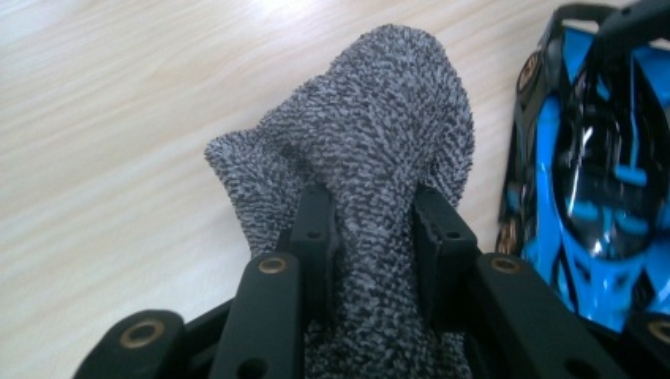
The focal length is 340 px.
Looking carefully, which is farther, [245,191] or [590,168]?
[590,168]

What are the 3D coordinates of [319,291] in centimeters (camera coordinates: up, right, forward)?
(-2.1, -0.3, 7.1)

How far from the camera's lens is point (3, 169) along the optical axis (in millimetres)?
162

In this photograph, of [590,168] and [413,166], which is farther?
[590,168]

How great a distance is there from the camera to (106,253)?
0.494 feet

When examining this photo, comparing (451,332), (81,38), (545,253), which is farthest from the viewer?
(81,38)

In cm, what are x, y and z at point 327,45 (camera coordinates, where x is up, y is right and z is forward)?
(8.1, -0.4, 19.1)

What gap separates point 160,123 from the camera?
0.173m

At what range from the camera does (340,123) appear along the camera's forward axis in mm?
83

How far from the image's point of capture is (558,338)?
0.050m

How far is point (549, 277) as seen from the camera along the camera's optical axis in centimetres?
13.0

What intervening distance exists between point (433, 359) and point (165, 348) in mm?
56

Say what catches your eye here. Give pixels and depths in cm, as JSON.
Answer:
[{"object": "grey knitted cloth", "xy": [380, 142], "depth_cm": 8.0}]

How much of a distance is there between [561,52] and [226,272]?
182 mm

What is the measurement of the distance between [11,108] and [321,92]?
0.184 meters

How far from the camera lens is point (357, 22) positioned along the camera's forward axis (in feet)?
0.646

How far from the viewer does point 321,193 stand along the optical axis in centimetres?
8.6
